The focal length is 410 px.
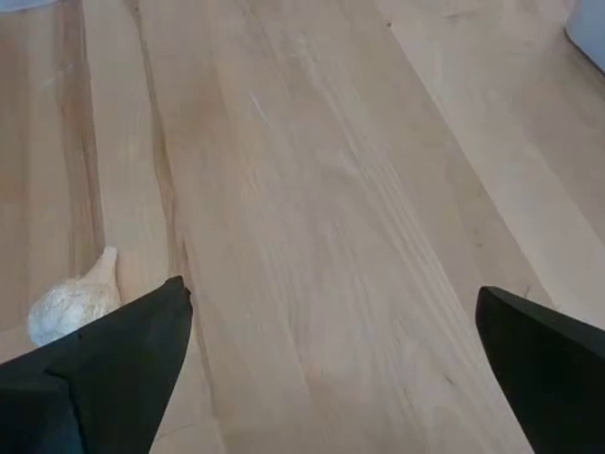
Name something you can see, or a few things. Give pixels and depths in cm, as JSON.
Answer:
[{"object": "garlic bulb", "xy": [72, 309], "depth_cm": 19.5}]

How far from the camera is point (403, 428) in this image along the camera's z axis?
19.7 cm

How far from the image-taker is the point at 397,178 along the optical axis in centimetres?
26.1

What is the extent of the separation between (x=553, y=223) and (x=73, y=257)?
289 millimetres

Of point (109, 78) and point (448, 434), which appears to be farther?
point (109, 78)

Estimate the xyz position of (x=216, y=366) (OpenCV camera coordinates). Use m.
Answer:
(-0.046, 0.073, 0.214)

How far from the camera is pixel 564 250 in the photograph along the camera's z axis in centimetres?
23.4

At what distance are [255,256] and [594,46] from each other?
0.923 feet

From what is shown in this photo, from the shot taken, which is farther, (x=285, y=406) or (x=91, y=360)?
(x=285, y=406)

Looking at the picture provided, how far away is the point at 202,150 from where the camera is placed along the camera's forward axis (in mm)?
277

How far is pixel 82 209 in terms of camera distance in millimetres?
260

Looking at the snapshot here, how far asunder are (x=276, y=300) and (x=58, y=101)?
8.99 inches

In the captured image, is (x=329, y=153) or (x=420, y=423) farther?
(x=329, y=153)

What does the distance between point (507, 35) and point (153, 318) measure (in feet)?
1.121

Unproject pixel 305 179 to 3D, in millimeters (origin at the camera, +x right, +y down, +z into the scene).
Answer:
(2, -30, 263)

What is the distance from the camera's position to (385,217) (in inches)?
9.80

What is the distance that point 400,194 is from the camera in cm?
25.5

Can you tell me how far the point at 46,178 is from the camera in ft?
0.895
